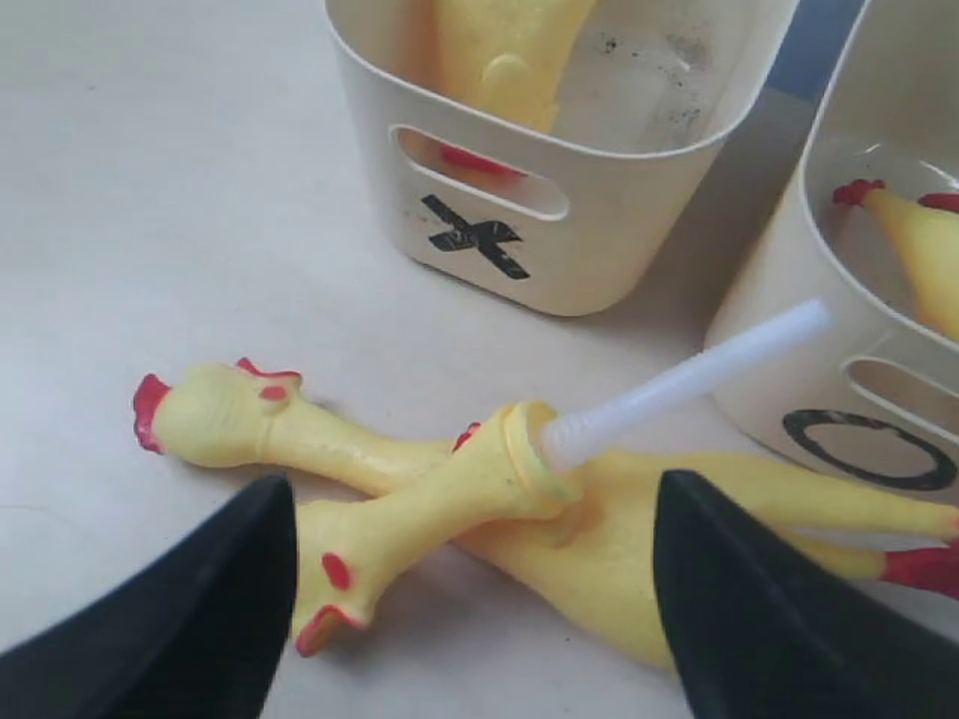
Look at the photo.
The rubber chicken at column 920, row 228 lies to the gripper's right.
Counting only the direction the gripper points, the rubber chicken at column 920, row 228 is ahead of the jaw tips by 20.9 cm.
